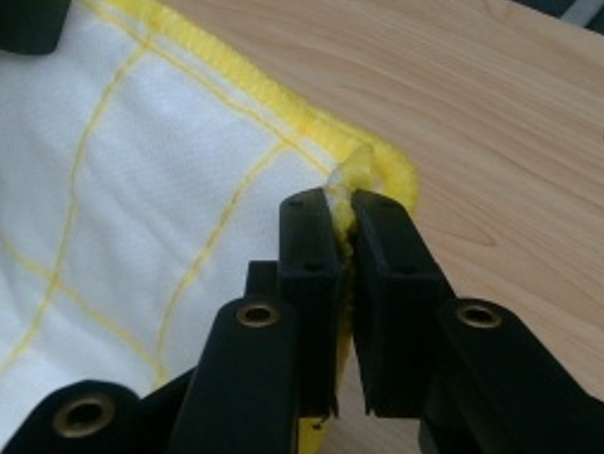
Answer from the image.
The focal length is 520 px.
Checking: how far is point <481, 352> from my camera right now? ~6.4 cm
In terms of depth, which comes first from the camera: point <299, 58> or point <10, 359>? point <10, 359>
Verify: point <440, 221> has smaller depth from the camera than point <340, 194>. no
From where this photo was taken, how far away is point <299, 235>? ~8.4 cm
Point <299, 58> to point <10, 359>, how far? ~20.4 cm
